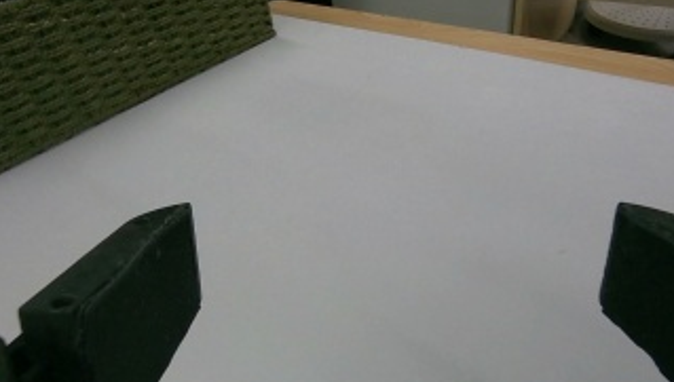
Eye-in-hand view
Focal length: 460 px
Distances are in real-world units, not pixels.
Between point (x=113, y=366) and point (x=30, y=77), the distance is 41.6 centimeters.
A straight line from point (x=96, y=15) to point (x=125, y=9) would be 2.8 centimeters long.
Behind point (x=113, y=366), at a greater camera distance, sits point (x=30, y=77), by 32.8 centimeters.
